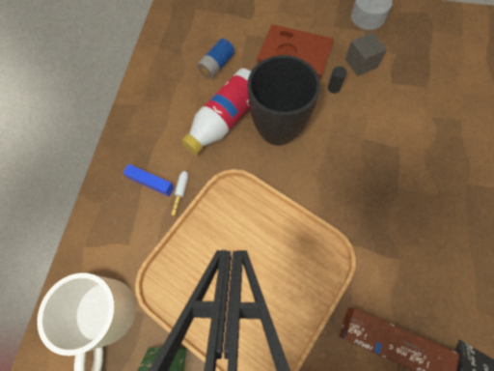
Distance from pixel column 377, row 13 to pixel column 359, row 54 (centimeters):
9.9
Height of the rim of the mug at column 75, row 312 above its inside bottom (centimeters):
6.7
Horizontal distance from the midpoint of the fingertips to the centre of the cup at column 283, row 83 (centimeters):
24.0
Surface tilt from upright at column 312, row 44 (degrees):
90
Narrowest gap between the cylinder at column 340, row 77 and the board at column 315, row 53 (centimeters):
1.5
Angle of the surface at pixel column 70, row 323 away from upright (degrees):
1
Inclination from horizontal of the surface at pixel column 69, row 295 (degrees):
89
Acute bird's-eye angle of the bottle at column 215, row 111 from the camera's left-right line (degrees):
51
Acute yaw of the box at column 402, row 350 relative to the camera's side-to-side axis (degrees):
23
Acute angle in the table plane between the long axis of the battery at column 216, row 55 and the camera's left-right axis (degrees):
55
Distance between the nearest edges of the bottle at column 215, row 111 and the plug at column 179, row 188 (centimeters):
2.8
